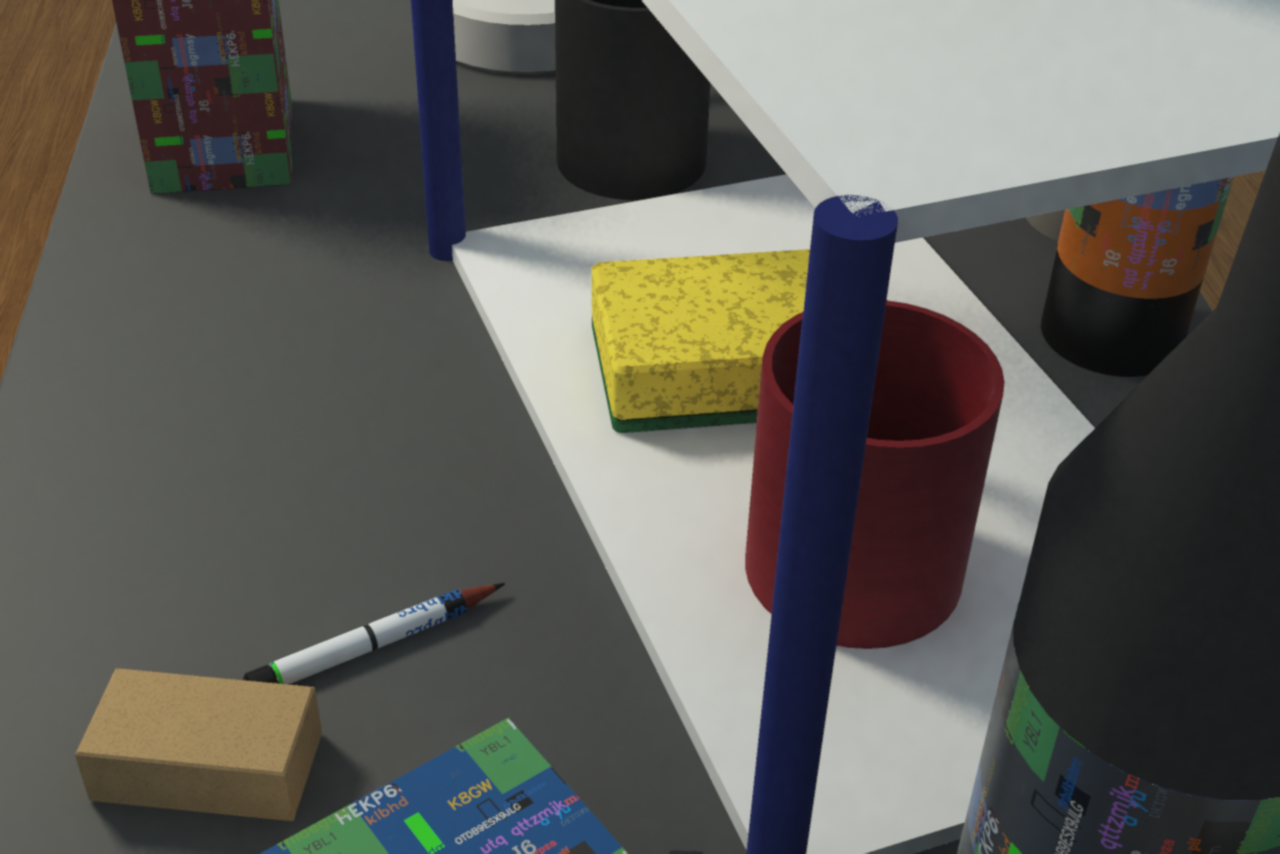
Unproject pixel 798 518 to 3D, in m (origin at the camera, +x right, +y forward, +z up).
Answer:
(0.036, 0.371, -0.021)

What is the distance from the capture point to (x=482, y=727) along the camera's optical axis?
525mm

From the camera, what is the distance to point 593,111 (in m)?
0.748

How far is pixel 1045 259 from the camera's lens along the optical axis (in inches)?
29.18

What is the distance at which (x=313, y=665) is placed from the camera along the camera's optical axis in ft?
1.756

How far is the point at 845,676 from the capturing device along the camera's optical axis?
1.752 ft

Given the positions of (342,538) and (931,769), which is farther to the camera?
(342,538)

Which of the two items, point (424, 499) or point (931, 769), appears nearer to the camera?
point (931, 769)

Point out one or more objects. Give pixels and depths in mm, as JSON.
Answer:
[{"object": "pen", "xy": [370, 636], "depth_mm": 544}, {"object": "mug", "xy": [898, 478], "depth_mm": 495}]

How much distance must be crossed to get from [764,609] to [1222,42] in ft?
0.812

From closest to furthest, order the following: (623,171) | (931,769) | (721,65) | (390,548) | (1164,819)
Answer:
(1164,819) → (721,65) → (931,769) → (390,548) → (623,171)

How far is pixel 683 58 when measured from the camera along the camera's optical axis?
73.4 cm

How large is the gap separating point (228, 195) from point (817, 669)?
469mm

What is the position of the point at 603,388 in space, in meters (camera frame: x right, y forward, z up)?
(-0.015, 0.648, 0.015)

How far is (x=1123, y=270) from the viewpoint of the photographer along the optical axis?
0.644 m

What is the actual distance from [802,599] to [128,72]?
47.7 centimetres

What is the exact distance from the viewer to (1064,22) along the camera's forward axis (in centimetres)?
39.7

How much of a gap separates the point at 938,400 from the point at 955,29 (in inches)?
7.34
